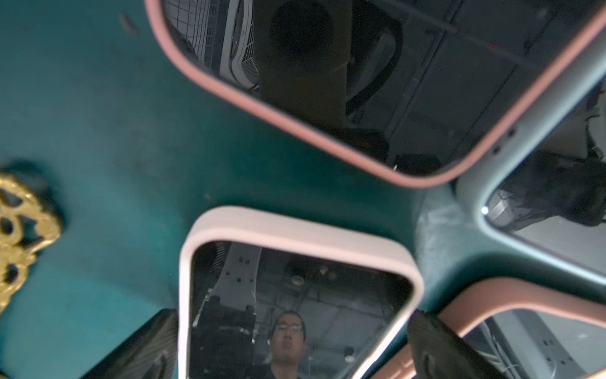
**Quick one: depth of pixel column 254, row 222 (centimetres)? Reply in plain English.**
The z-distance from the camera to pixel column 254, row 222 is 7.2 centimetres.

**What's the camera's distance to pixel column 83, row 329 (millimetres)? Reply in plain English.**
From the lens, pixel column 83, row 329 is about 107 millimetres away.

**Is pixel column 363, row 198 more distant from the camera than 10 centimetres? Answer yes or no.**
No.

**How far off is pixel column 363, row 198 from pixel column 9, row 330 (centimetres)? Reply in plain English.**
The distance of pixel column 9, row 330 from pixel column 363, row 198 is about 17.0 centimetres.

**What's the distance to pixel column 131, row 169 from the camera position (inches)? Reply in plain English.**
Along the camera's viewing axis, pixel column 131, row 169 is 2.7 inches out.

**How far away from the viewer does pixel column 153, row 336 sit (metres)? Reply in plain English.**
Pixel column 153, row 336 lies at roughly 0.078 metres from the camera.

